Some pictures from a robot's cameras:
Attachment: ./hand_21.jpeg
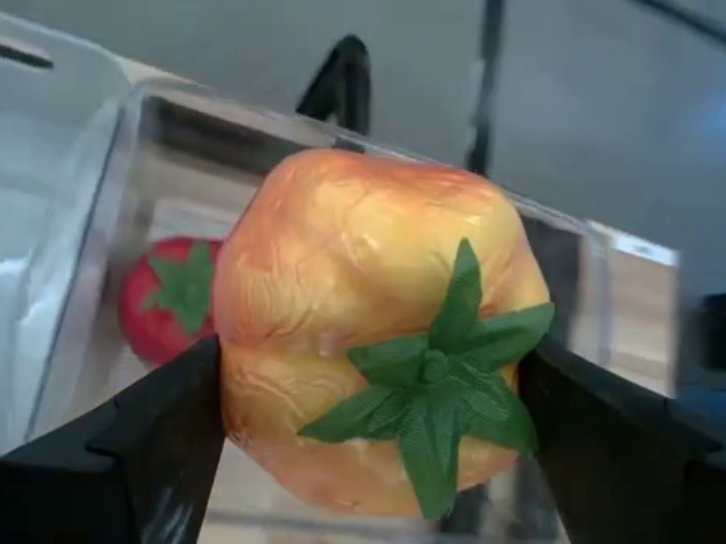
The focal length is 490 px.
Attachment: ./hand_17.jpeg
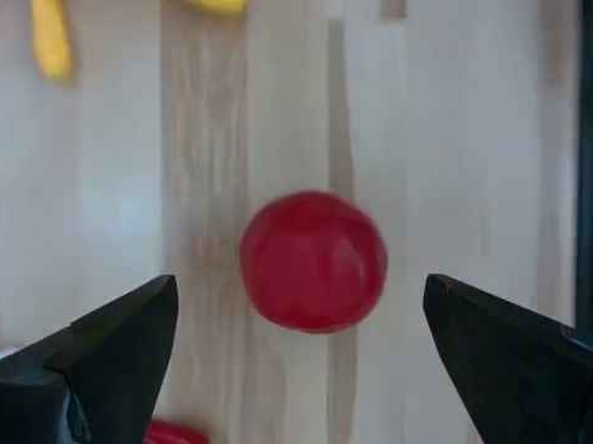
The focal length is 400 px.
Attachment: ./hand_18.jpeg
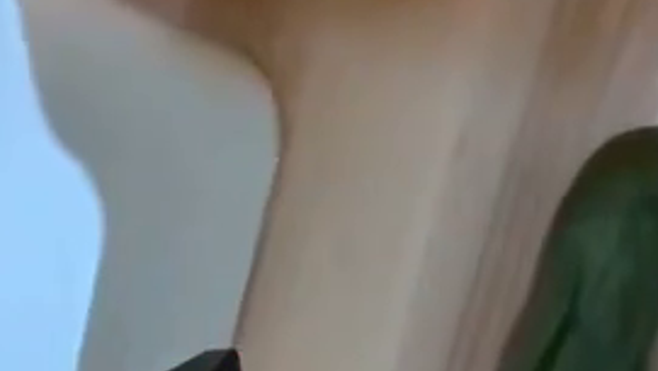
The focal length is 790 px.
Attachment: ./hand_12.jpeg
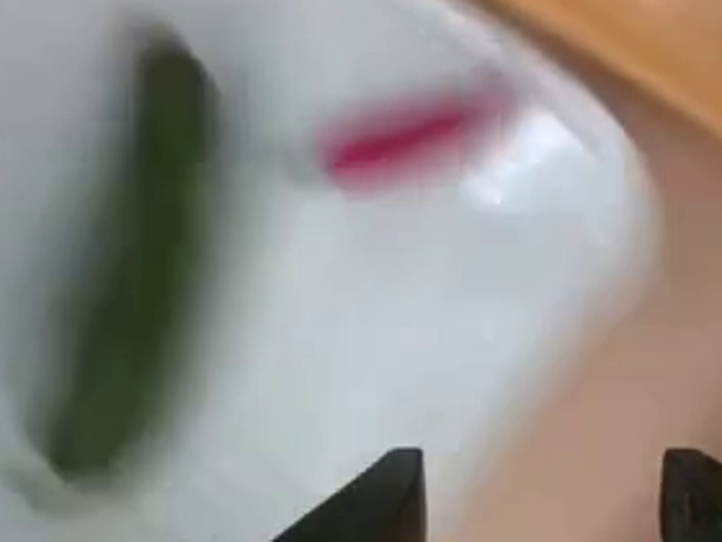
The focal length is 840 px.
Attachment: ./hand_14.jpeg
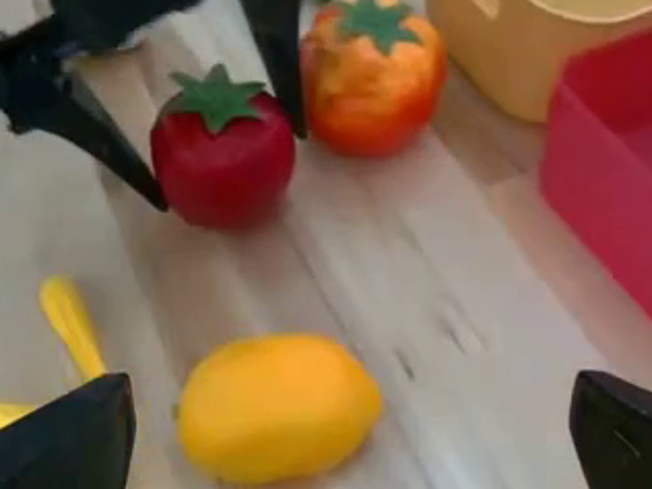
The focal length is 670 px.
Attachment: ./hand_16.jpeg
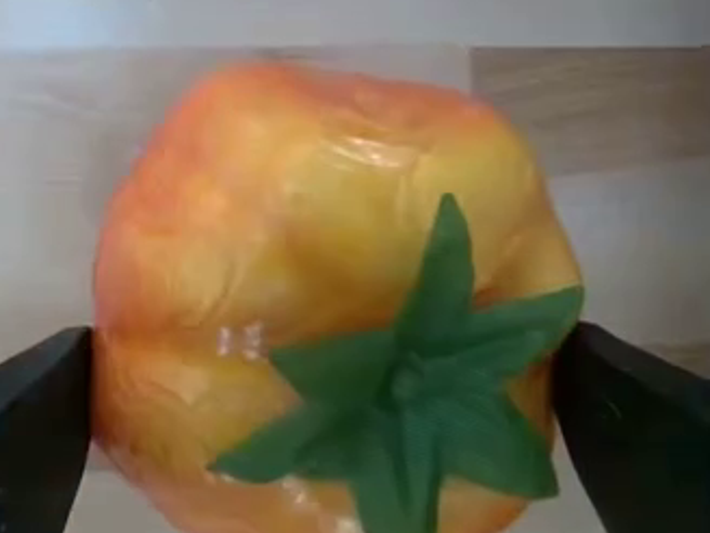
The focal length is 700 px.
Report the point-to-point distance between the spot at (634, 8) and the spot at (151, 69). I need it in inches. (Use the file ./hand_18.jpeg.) Roughly 3.9 inches in a straight line.
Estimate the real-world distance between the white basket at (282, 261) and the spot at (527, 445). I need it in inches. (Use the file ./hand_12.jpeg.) About 3.6 inches, straight-line.
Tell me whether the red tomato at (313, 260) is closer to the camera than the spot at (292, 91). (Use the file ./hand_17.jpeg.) yep
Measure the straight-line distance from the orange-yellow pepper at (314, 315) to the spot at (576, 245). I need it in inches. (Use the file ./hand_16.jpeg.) It comes to 3.2 inches.
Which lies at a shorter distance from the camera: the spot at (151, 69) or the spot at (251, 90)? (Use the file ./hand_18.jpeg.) The nearer one is the spot at (151, 69).
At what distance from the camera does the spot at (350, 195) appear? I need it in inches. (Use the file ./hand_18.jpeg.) 7.8 inches, roughly.
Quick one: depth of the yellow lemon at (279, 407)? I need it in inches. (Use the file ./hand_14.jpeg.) I'd say 8.9 inches.
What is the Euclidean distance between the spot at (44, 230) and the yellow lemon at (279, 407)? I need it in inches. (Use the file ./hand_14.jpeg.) Close to 6.8 inches.
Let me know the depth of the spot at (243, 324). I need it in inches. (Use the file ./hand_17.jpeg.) About 8.6 inches.
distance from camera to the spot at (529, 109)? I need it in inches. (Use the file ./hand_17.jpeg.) The camera is 9.4 inches from the spot at (529, 109).
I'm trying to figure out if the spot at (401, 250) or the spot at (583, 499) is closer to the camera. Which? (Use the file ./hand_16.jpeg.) The spot at (401, 250) is in front.
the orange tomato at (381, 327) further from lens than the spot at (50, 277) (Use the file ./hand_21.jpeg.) nope
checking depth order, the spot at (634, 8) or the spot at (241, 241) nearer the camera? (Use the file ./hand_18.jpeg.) The spot at (634, 8) is the nearer one.
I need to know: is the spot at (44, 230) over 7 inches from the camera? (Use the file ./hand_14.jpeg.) yep
